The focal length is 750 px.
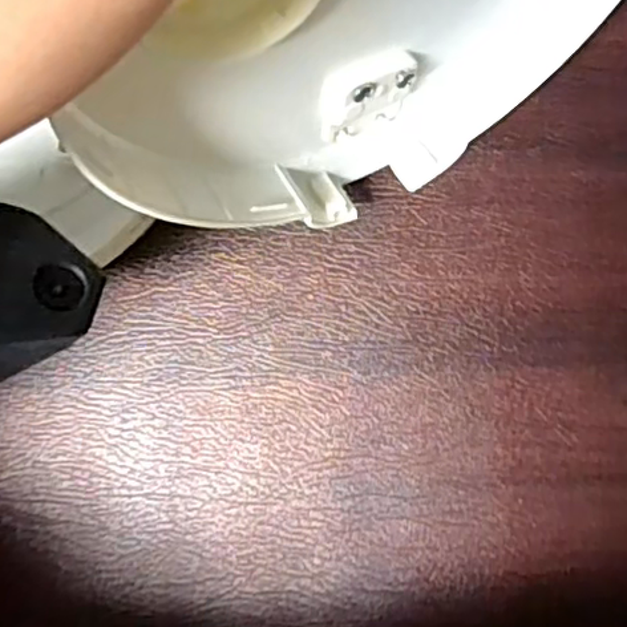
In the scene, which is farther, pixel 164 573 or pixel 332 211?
pixel 164 573

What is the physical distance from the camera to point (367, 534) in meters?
0.309

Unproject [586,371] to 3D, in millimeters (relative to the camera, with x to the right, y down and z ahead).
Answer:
(108, 23, 293)

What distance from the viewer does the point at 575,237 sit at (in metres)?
0.289

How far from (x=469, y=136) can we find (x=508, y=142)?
0.063 feet

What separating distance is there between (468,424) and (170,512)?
11.4 cm

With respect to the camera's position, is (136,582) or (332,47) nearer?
(332,47)

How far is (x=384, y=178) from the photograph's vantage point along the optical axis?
0.298 meters

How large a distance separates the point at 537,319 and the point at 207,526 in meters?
0.145

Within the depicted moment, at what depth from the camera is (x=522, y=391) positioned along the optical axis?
0.298m

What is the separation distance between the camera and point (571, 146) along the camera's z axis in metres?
0.289

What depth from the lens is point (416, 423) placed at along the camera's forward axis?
0.996 feet

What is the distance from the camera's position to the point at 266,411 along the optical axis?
31.1 cm

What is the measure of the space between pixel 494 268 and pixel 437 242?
2.5 centimetres

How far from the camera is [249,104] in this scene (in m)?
0.237

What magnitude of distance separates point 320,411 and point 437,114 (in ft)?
0.403

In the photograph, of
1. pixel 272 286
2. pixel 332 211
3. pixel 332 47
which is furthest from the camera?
pixel 272 286

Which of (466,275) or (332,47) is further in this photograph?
(466,275)

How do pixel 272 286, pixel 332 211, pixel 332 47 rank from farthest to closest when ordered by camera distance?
pixel 272 286 > pixel 332 211 > pixel 332 47

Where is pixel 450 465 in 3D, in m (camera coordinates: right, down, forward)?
(0.055, 0.057, 0.303)

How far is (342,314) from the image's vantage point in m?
0.304

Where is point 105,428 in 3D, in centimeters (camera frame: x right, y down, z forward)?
(-7.3, 3.9, 31.8)
